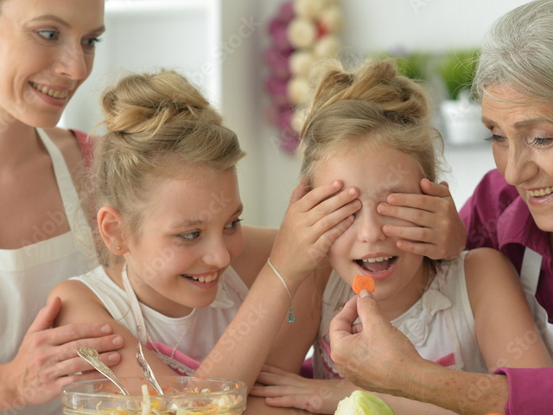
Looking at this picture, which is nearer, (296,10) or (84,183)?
(84,183)

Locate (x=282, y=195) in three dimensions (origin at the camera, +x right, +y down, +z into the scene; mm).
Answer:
(23, -47, 3687)

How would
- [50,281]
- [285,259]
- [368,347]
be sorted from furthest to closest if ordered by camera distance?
1. [50,281]
2. [285,259]
3. [368,347]

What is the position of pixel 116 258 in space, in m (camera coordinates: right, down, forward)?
(-0.32, 0.10, 1.81)

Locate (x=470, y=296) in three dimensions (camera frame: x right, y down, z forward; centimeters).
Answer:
(36, 17, 169)

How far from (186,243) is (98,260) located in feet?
1.05

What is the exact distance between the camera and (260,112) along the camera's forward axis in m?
3.72

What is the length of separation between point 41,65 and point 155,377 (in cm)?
79

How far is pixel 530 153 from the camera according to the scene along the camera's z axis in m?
1.52

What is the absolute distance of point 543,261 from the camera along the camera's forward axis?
1.70m

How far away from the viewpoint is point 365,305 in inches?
51.7

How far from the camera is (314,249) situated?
156 centimetres

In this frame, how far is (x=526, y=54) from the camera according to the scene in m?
1.50

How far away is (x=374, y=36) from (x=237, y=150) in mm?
2042

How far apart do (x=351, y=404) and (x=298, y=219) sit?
47 cm

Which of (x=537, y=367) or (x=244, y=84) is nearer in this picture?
(x=537, y=367)

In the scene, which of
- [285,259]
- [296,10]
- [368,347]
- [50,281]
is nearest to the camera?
[368,347]

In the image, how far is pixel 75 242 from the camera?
1958 mm

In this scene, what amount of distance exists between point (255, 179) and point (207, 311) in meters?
1.93

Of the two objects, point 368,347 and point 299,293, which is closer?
point 368,347

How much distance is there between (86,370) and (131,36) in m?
2.20

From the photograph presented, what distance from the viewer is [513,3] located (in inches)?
136

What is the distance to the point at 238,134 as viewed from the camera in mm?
3541
